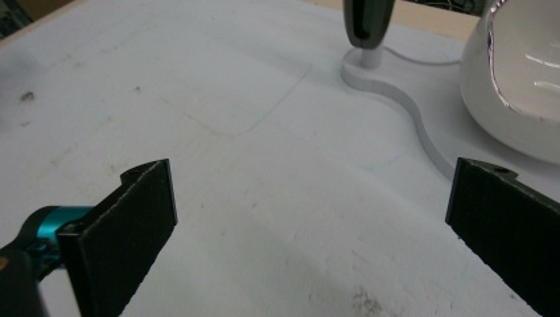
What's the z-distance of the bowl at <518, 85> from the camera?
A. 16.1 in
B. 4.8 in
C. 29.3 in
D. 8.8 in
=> D
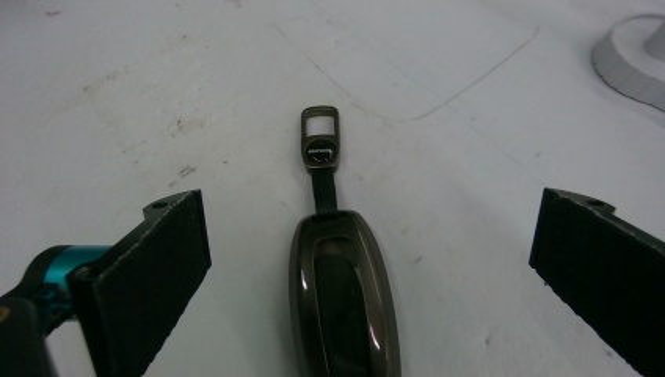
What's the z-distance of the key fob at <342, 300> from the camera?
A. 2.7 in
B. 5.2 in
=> B
